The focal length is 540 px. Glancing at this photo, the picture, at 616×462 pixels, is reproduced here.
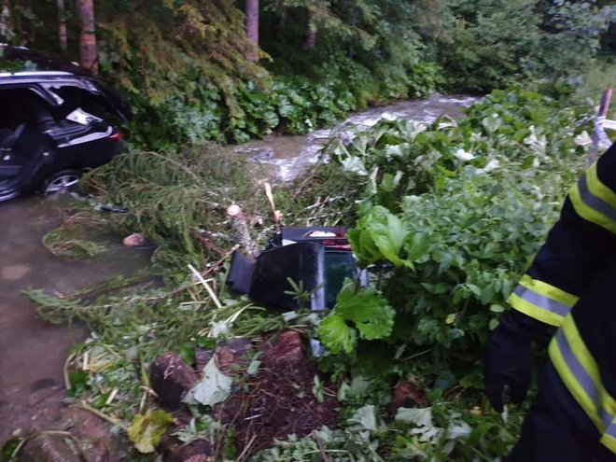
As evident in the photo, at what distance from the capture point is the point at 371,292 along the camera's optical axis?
2758mm

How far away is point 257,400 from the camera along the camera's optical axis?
114 inches

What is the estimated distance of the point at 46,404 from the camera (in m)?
3.23

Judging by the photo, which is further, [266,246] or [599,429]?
[266,246]

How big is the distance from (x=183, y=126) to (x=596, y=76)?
20.8ft

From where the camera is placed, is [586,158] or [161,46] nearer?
[586,158]

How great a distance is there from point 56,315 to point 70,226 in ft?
4.43

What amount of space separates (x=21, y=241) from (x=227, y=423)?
10.2 feet

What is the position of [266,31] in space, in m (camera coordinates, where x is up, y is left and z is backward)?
(3.74, 0.78, -10.11)

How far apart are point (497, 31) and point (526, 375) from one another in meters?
12.3

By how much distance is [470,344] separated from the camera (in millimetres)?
2598

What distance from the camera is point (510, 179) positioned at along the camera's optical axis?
337 centimetres

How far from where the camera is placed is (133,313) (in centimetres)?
380

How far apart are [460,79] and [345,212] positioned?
9229mm

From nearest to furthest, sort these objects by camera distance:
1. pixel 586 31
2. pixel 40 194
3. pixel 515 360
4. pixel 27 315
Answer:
pixel 515 360
pixel 27 315
pixel 40 194
pixel 586 31

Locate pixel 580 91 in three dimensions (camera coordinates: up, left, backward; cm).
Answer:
(180, -350, -695)

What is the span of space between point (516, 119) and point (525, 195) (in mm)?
2051

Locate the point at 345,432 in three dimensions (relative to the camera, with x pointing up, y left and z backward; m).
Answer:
(-0.98, -0.18, -2.62)

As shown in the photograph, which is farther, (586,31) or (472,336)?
(586,31)

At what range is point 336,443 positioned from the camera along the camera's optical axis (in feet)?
8.46

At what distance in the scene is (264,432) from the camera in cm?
276

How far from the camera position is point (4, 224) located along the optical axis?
511cm

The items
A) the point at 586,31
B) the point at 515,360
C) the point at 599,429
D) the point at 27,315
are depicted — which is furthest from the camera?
the point at 586,31
